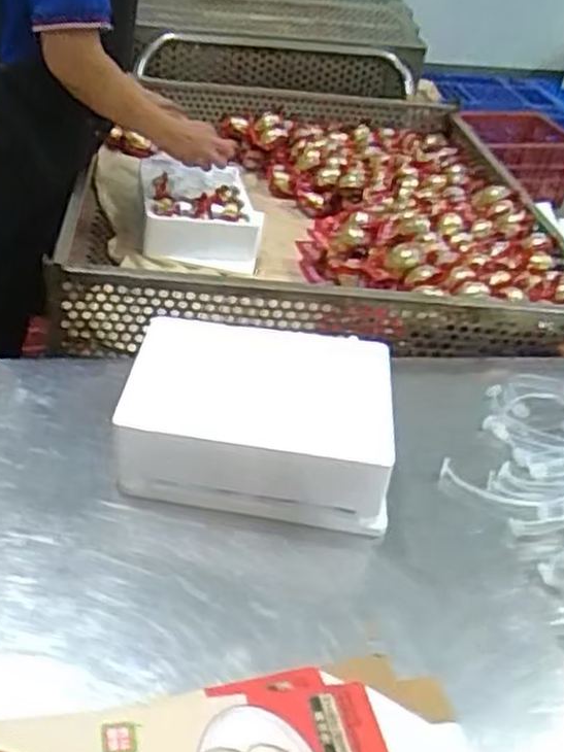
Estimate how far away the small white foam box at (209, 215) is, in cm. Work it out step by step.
Edges: (143, 215), (262, 215)
Actual span ~ 22.1 cm
Apparent span = 262 - 143 = 119 px
Focal length ~ 800 px
Depth = focal length * actual span / apparent span = 800 * 22.1 / 119 = 148.6 cm
